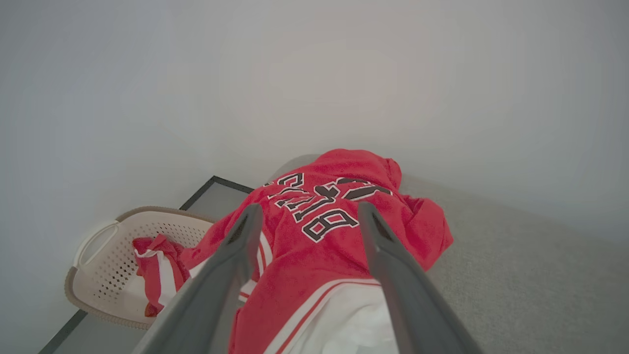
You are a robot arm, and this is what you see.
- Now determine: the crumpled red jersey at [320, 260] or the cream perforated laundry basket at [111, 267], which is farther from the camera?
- The cream perforated laundry basket
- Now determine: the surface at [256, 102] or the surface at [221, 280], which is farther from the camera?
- The surface at [256, 102]
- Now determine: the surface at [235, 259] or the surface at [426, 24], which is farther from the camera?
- The surface at [426, 24]
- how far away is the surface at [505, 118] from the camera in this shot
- 401 mm
